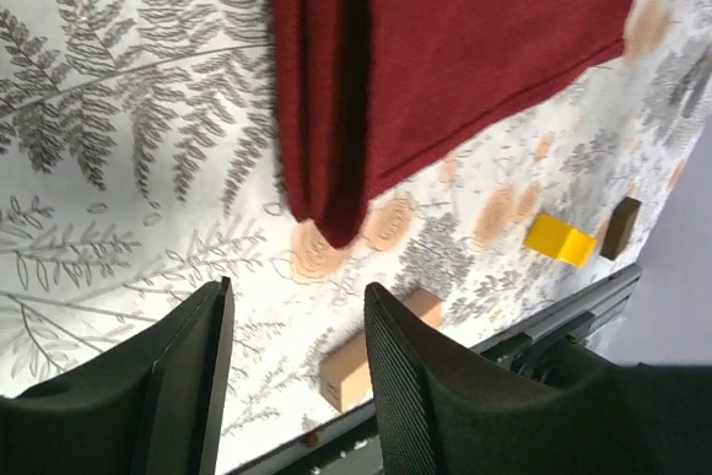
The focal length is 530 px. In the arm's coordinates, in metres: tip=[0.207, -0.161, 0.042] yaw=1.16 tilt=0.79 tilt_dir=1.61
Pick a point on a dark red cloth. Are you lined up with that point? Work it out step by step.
Dark red cloth: at (446, 19)
Going straight down, the gripper lands at: (223, 235)
Gap right in the picture ≈ 0.096 m
Gap up in the picture ≈ 0.056 m
Picture right, in the arm's axes = (cos(yaw), sin(yaw)) = (cos(1.16), sin(1.16)) = (0.399, 0.917)
Picture up, in the arm's axes = (-sin(yaw), cos(yaw)) = (-0.917, 0.399)
Move = gap right × picture right + gap up × picture up = 0.096 × (0.399, 0.917) + 0.056 × (-0.917, 0.399) = (-0.013, 0.110) m
Goal = tip + move = (0.207, -0.161) + (-0.013, 0.110) = (0.194, -0.051) m
Distance to move = √((-0.013)² + 0.110²) = 0.111 m
Lined up (within 0.02 m)? 0.111 ≥ 0.02, so no
